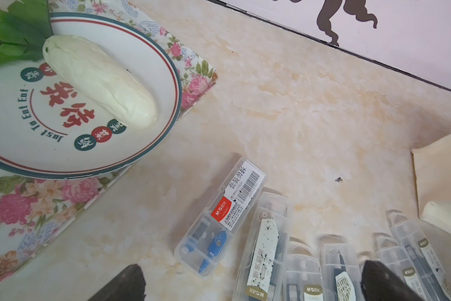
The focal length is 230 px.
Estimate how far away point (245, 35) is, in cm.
41.1
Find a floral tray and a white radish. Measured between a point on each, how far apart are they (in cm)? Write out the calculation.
Floral tray: pixel (25, 221), depth ≈ 19.6 cm
White radish: pixel (99, 81), depth ≈ 22.0 cm
Offset in the image plane ≈ 12.6 cm
Depth offset = 22.0 - 19.6 = 2.4 cm
Distance = √(offset in the image plane² + depth offset²) = √(12.6² + 2.4²) = 12.8 cm
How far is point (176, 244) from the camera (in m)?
0.231
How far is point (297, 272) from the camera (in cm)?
24.7
